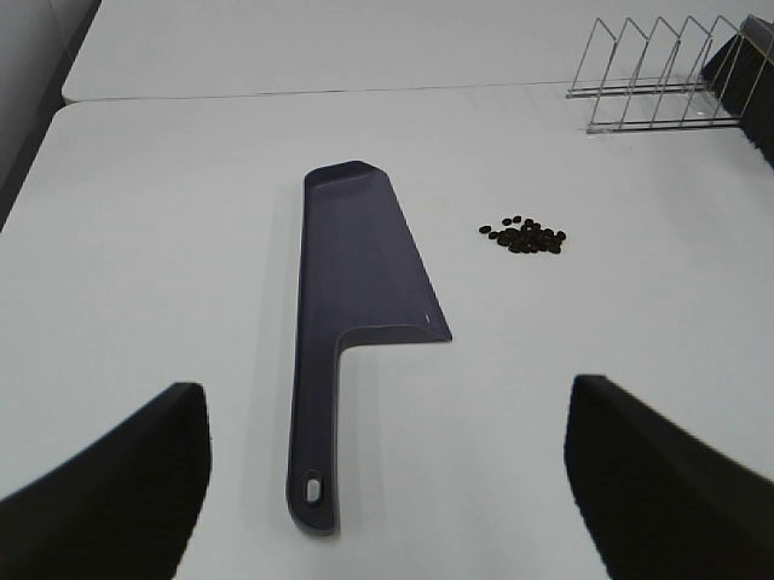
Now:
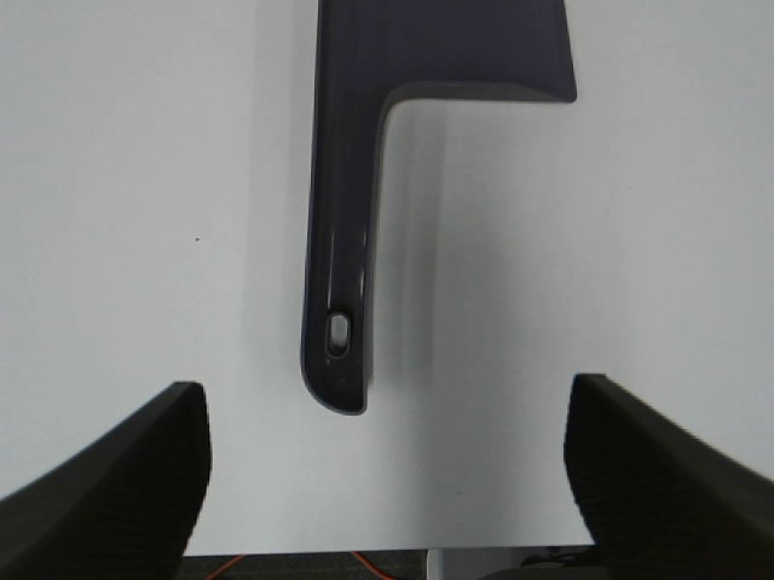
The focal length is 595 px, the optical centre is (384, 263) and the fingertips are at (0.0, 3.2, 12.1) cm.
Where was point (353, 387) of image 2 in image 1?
[327, 518]
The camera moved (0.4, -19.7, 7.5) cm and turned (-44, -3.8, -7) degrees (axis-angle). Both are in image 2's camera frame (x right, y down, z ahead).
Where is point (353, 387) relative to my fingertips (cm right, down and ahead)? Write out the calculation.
Same point in image 1: (327, 518)
Lens distortion: small
Corrected for the turn = (327, 518) rotated by (44, 3.8, 7) degrees = (368, 31)
Disparity in y = 31 - 387 = -356 px
Pixels from centre = 31 - 263 = -232 px
Depth = (focal length * move down - pixels from centre * move ahead) / disparity = (595 * (-19.7) - (-232) * 7.5) / (-356) = (-11721.5 - (-1740)) / (-356) = -9981.5 / (-356) = 28.0 cm
Right of the camera = (x - centre x) * depth / focal length = (353 - 384) * 28.0 / 595 = -1.5 cm
Down from the camera = (y - centre y) * depth / focal length = (387 - 263) * 28.0 / 595 = 5.8 cm
Offset = (right, down, depth) - fingertips = (-1.5, 5.8, 28.0) - (0.0, 3.2, 12.1) = (-1.5, 2.6, 15.9) cm
Is that point where the fingertips would close? no
